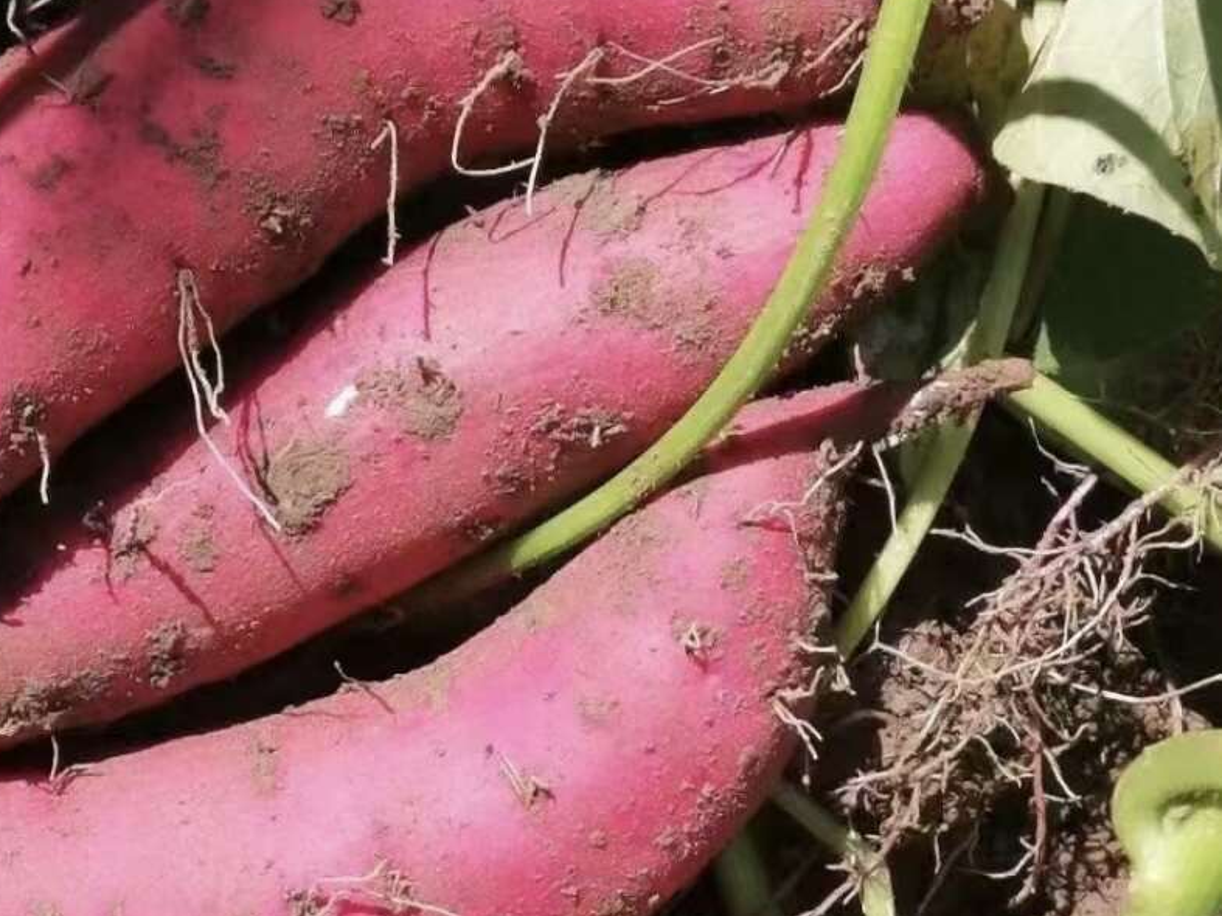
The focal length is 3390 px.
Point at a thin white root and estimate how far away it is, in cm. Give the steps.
Location: (208, 385)
Opposite edges: (176, 278), (278, 537)
Apparent span = √((278 − 176)² + (537 − 278)²) = 278 px
Physical span ≈ 3.9 cm
Distance = focal length × physical span / apparent span = 3390 × 3.9 / 278 = 47.6 cm
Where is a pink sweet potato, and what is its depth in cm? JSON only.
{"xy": [261, 843], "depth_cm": 48.2}
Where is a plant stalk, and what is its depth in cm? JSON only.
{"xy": [1014, 225], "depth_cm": 49.1}
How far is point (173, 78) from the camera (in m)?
0.459
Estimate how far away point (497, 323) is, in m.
0.471
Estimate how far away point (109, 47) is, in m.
0.459
